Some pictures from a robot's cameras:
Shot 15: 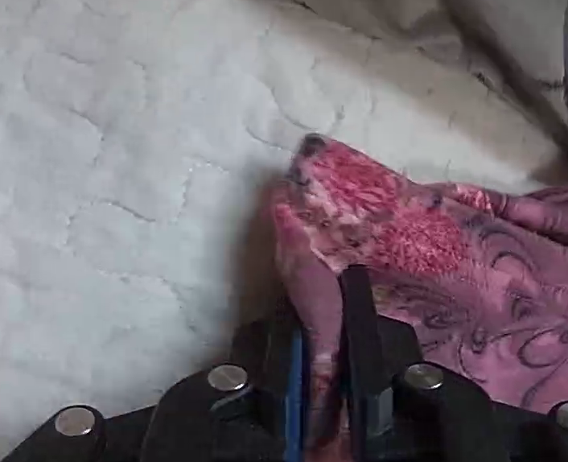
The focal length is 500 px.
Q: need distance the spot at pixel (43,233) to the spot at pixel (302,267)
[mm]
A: 60
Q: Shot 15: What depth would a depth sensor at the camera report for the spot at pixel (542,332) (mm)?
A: 136
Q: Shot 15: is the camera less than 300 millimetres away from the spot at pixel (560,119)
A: Yes.
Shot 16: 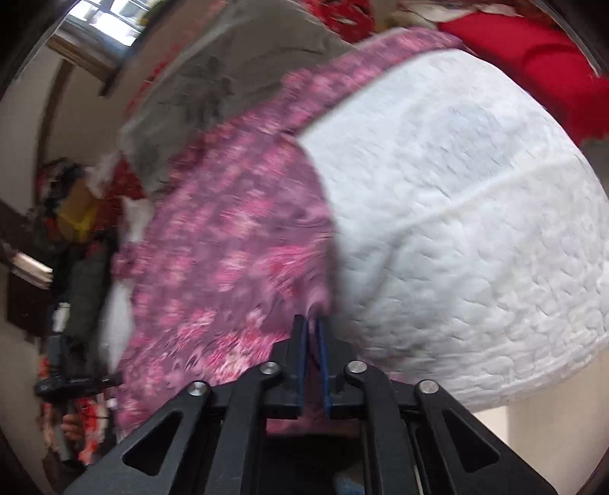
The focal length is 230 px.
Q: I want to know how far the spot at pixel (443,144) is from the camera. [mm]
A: 147
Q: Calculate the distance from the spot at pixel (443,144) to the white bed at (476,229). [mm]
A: 76
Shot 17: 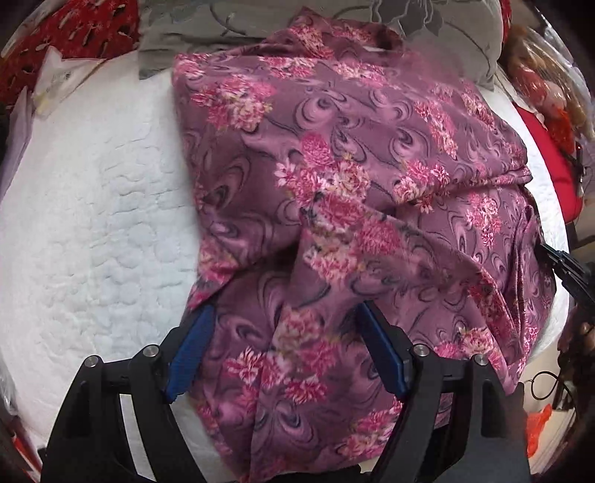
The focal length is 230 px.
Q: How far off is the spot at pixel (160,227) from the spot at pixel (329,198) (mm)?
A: 109
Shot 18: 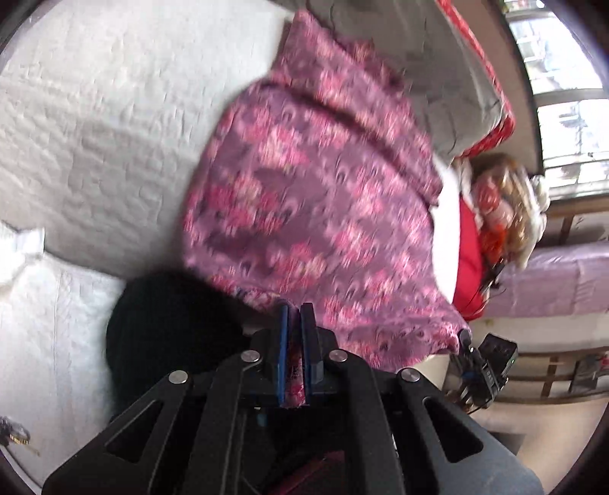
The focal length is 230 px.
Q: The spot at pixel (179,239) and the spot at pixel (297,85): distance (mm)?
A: 202
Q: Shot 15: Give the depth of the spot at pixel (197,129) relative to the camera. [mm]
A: 125
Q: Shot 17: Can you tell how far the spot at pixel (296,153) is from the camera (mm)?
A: 121
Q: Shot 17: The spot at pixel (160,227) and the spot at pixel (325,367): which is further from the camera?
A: spot at pixel (160,227)
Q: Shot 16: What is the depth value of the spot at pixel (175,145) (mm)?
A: 448
